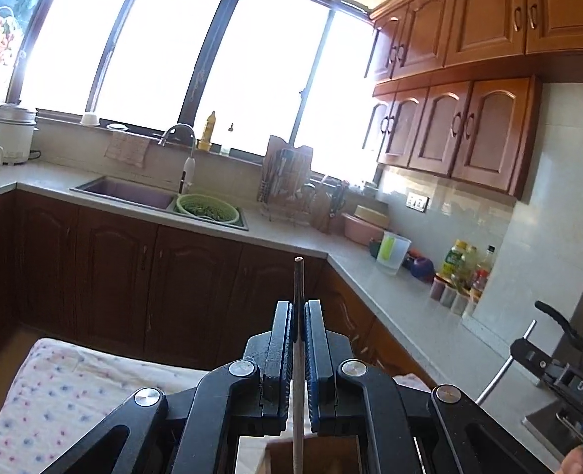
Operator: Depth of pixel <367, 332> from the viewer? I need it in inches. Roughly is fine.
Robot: 36 inches.
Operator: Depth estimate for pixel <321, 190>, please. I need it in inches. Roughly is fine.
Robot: 64 inches.
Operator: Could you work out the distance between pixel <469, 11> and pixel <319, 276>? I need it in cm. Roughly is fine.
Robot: 132 centimetres.
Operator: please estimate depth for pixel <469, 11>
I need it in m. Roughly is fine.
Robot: 0.83 metres.
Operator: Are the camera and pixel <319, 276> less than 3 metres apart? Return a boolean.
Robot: True
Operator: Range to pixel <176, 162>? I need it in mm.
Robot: 1555 millimetres.
